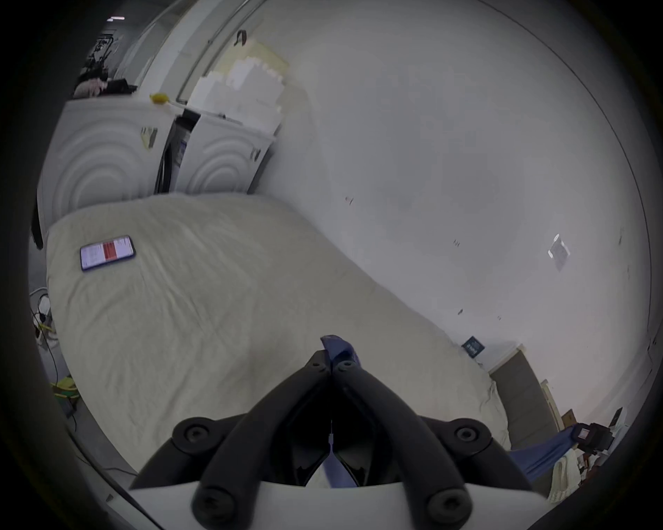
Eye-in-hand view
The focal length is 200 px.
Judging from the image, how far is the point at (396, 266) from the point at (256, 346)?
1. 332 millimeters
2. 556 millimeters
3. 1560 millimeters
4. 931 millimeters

4.

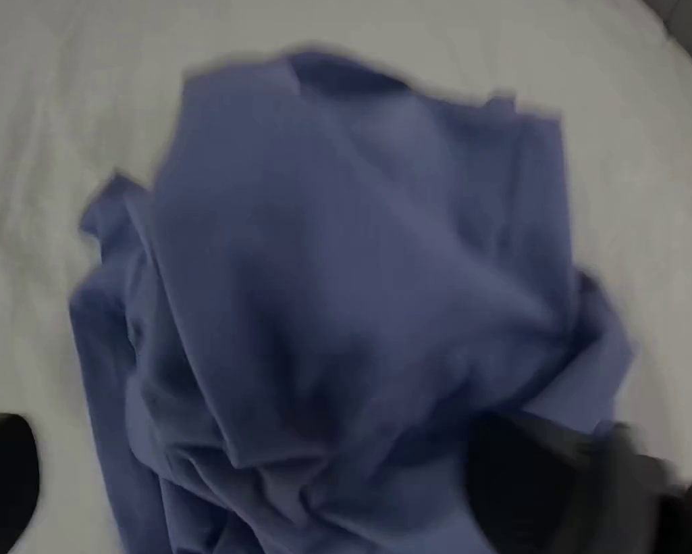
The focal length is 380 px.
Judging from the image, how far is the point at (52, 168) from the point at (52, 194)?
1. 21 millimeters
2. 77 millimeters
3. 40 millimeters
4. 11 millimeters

1.

